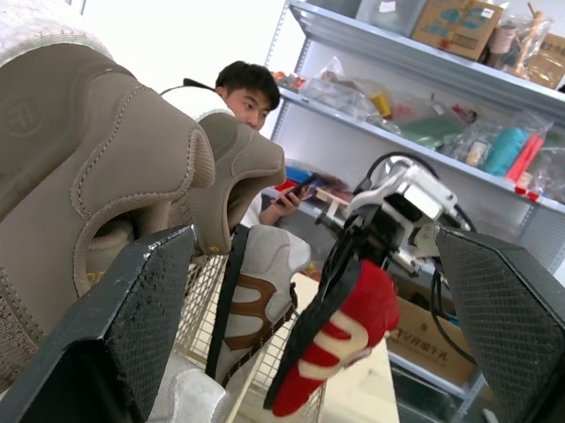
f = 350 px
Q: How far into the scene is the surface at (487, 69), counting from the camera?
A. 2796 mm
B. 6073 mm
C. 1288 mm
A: C
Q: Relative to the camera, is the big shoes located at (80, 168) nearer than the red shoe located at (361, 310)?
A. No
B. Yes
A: B
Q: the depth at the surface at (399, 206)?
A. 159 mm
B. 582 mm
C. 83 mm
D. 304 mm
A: D
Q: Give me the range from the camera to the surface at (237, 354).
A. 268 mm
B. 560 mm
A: A
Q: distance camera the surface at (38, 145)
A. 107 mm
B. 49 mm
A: A
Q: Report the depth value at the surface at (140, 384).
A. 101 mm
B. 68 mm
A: B
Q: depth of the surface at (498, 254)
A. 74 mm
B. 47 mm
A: A
